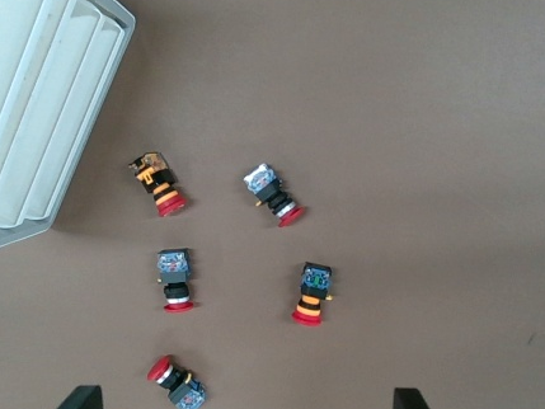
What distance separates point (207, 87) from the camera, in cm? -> Its depth is about 61.5 cm.
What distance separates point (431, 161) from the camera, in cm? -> Its depth is about 61.9 cm.
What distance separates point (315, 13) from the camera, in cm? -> Its depth is about 60.2 cm.
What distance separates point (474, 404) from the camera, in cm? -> Its depth is about 65.5 cm.
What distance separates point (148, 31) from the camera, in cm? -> Its depth is about 60.9 cm.
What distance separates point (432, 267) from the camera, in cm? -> Its depth is about 63.5 cm.
